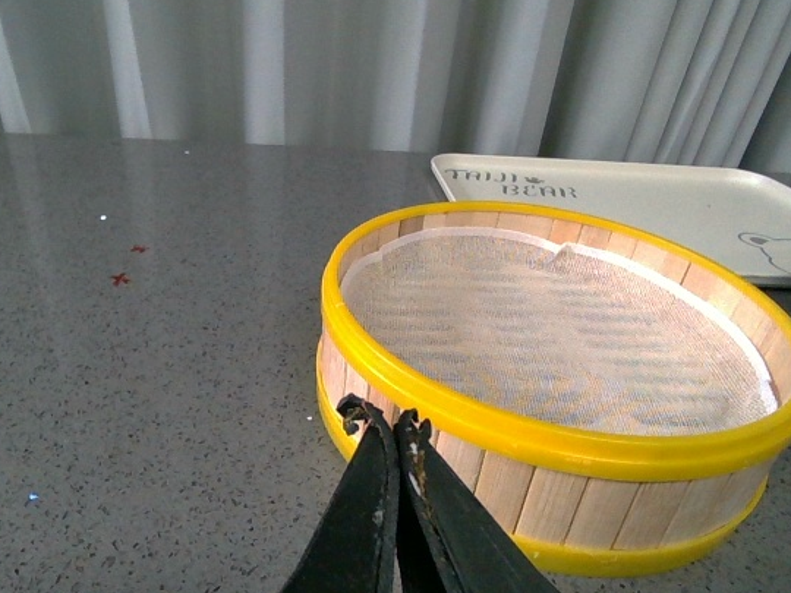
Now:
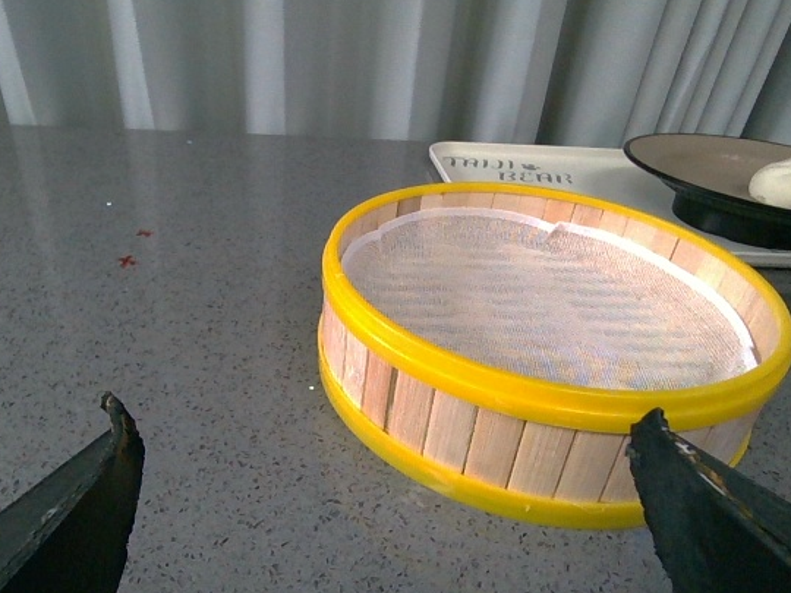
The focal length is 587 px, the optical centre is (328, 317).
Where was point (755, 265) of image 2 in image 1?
[766, 287]
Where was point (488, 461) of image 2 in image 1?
[495, 506]
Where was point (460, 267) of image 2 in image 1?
[464, 289]
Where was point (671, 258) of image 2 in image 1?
[682, 283]
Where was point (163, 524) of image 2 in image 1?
[151, 571]
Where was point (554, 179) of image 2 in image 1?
[558, 193]
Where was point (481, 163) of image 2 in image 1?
[483, 176]
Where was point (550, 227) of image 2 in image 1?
[556, 248]
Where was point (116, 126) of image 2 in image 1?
[112, 135]
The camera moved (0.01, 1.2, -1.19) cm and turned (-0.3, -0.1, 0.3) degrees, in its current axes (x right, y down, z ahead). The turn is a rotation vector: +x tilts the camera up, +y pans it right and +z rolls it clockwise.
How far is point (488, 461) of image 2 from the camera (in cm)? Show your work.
Same point in image 1: (495, 506)
Lens distortion: small
With the camera's turn undone = (495, 506) rotated by (0.3, 0.1, -0.3) degrees = (497, 502)
Parallax in y = 502 - 461 = 41 px
Pixels from centre = 502 - 317 = 185 px
Depth = (focal length * move down - pixels from centre * move ahead) / parallax = (587 * 1.2 - 185 * (-1.19)) / 41 = (704.4 - (-220.15)) / 41 = 924.55 / 41 = 22.5 cm
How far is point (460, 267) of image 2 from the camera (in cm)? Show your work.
Same point in image 1: (464, 289)
Lens distortion: small
With the camera's turn undone = (464, 289) rotated by (0.3, 0.1, -0.3) degrees = (465, 285)
Parallax in y = 285 - 267 = 18 px
Pixels from centre = 285 - 317 = -32 px
Depth = (focal length * move down - pixels from centre * move ahead) / parallax = (587 * 1.2 - (-32) * (-1.19)) / 18 = (704.4 - 38.08) / 18 = 666.32 / 18 = 37.0 cm
